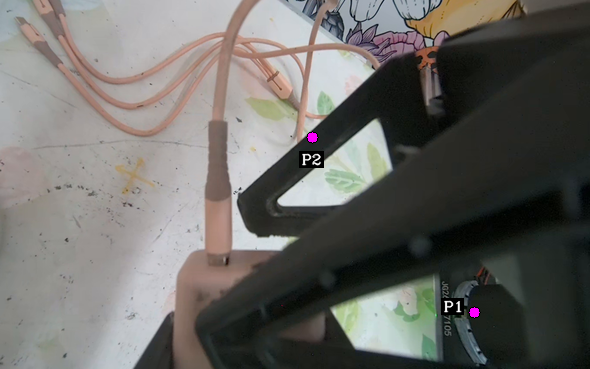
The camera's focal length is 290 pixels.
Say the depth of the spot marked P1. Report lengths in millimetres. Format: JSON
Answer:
{"answer_mm": 289}
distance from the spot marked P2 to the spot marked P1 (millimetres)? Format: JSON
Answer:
{"answer_mm": 263}
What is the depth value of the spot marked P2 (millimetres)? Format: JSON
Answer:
{"answer_mm": 104}
